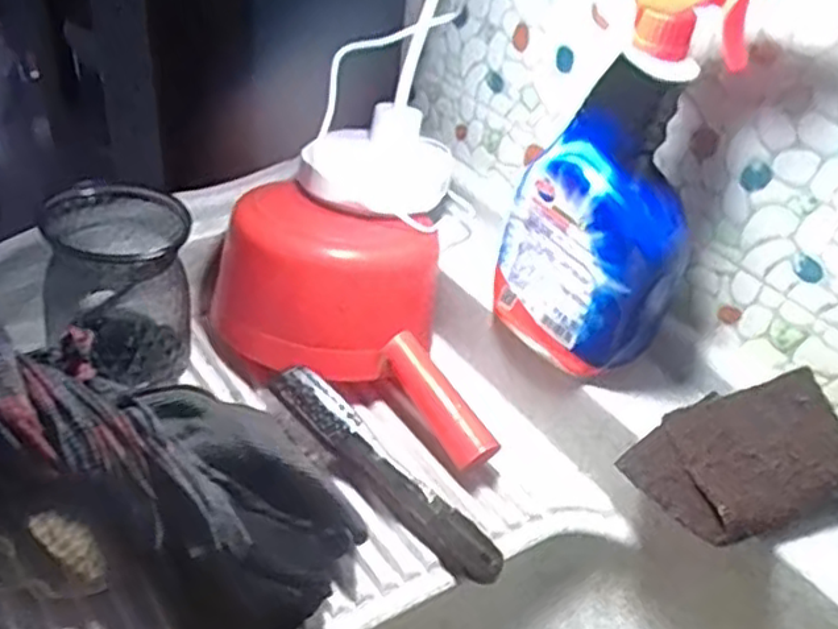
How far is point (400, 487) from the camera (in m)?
0.531
